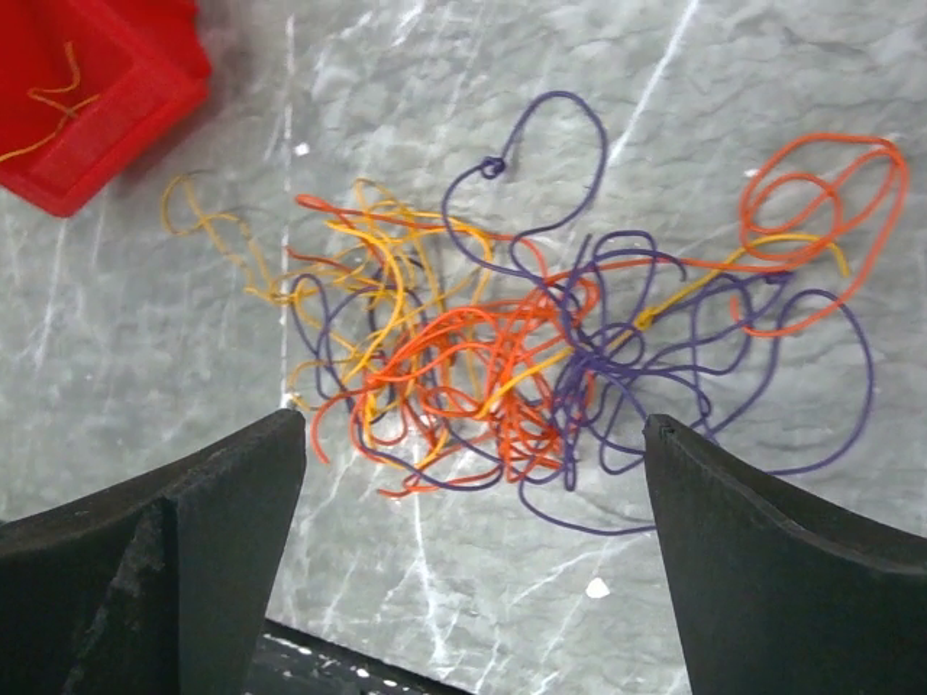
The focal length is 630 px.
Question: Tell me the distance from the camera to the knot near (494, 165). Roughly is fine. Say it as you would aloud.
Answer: twenty-six centimetres

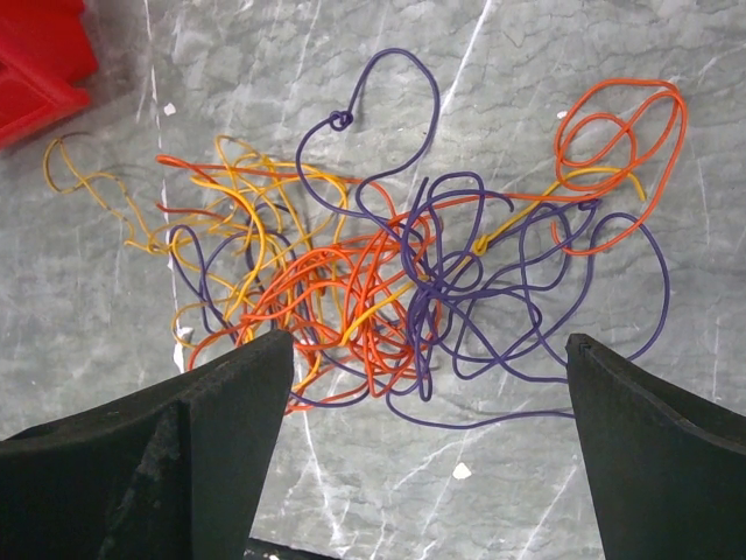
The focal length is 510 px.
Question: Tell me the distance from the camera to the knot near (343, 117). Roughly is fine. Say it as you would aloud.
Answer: twenty-three centimetres

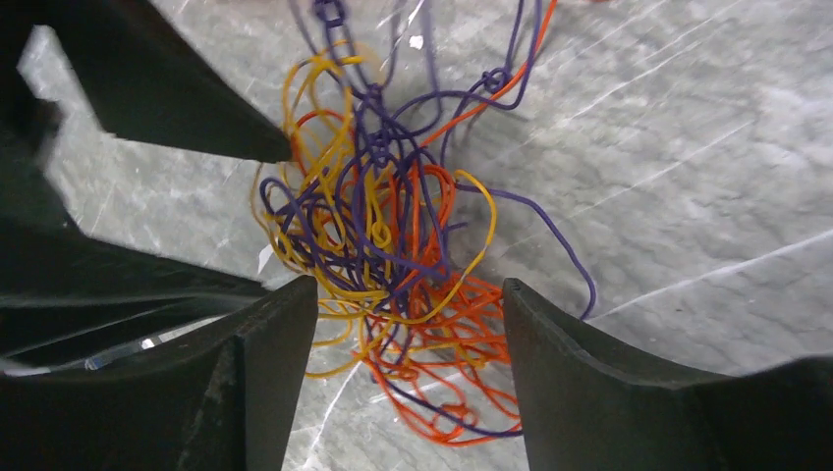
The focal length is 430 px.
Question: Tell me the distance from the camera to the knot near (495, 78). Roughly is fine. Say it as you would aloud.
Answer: eighteen centimetres

